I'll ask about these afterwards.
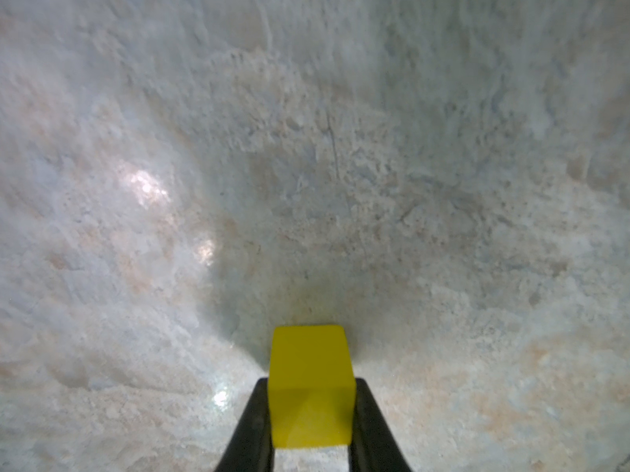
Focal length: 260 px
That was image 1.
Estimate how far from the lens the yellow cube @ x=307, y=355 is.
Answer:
Approx. 3.3 inches.
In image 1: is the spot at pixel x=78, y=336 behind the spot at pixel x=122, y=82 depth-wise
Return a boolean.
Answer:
True
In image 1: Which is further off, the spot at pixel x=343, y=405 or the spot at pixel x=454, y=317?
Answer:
The spot at pixel x=454, y=317.
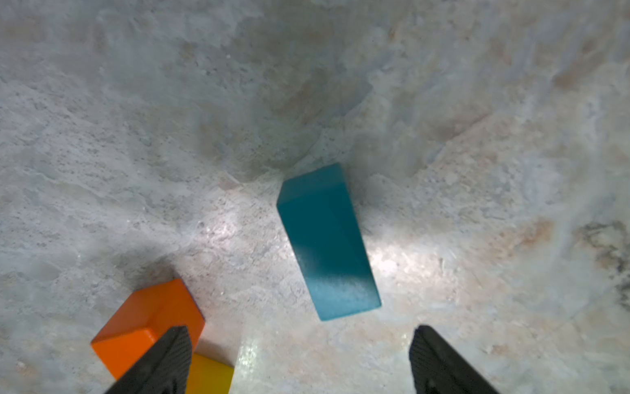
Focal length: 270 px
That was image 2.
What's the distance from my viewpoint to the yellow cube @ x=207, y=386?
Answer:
Approx. 5.4 inches.
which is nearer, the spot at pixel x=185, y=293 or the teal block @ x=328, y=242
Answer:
The teal block @ x=328, y=242.
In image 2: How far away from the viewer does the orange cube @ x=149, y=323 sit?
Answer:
Approx. 4.2 inches.
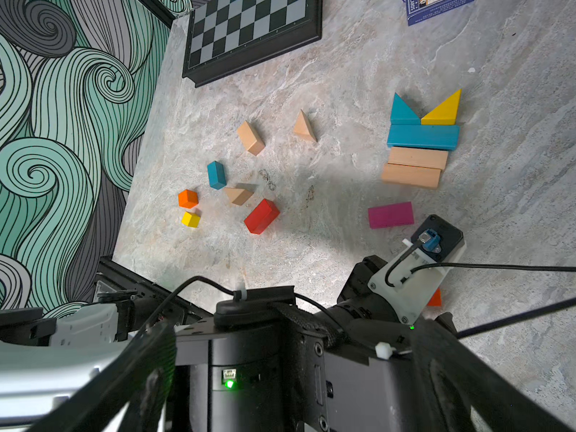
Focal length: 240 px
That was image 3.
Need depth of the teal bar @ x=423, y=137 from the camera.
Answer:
Approx. 13.6 inches.
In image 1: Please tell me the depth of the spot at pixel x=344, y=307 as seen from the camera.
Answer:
Approx. 3.7 inches.
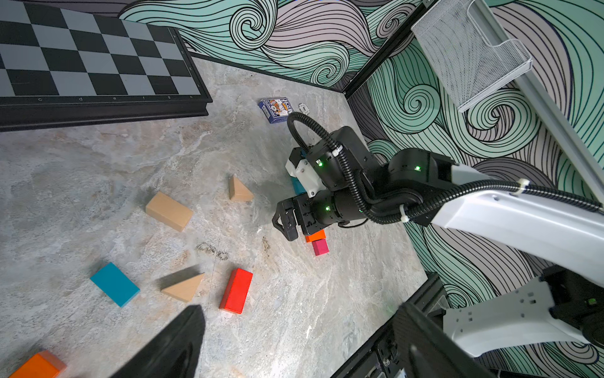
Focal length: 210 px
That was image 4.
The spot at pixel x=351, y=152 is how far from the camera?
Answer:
Approx. 11.0 inches.
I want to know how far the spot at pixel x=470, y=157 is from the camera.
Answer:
Approx. 24.8 inches.
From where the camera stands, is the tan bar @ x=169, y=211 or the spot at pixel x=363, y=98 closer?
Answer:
The tan bar @ x=169, y=211.
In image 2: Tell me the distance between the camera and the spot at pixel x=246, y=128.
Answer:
Approx. 4.2 inches.
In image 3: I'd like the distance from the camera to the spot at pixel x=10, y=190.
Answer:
Approx. 20.9 inches.
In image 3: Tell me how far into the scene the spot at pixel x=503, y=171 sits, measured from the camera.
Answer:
Approx. 12.2 inches.
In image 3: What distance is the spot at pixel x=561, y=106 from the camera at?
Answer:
Approx. 11.6 inches.
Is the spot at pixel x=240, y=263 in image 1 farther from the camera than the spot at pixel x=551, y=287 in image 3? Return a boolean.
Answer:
False
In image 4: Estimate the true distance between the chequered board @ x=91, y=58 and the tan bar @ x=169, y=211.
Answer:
Approx. 10.2 inches.
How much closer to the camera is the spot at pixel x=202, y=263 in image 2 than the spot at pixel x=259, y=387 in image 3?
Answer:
0.9 inches.
